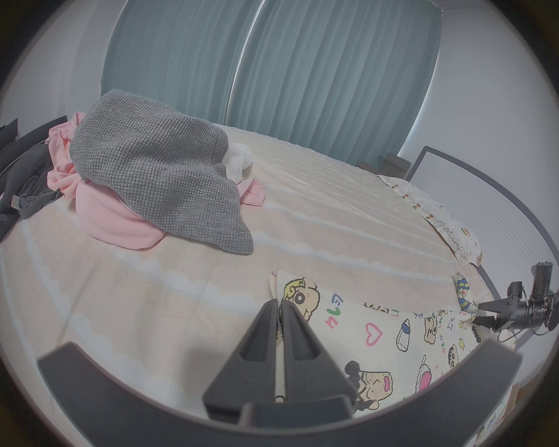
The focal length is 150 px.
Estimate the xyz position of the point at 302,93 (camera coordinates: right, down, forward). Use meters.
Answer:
(0.187, -1.016, 0.946)

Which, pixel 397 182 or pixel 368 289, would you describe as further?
pixel 397 182

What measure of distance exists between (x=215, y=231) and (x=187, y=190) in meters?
0.050

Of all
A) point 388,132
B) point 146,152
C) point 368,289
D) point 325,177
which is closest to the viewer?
point 146,152

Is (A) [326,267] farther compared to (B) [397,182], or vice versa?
(B) [397,182]

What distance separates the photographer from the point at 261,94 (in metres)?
0.943

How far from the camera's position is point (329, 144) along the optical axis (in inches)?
47.20

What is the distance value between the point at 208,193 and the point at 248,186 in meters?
0.077

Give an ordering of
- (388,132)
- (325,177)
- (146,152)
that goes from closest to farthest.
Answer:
(146,152), (325,177), (388,132)

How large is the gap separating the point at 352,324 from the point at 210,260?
0.140 m

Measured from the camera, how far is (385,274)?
18.0 centimetres

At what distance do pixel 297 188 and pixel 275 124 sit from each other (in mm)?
1072

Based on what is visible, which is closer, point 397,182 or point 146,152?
point 146,152

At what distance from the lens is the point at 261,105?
0.998 m

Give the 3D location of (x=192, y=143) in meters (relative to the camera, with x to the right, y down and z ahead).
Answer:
(-0.096, -0.090, 0.142)

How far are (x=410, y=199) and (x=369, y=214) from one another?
1.941ft

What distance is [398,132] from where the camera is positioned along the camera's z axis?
110.0cm

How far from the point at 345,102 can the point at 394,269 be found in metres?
1.375

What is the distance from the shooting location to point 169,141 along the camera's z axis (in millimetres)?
116

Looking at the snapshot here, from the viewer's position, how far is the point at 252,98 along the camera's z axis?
37.82 inches

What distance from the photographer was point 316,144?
1.199 meters

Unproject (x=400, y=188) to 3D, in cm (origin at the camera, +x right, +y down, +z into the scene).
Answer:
(71.6, -20.5, 72.2)

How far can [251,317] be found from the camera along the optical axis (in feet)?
0.334
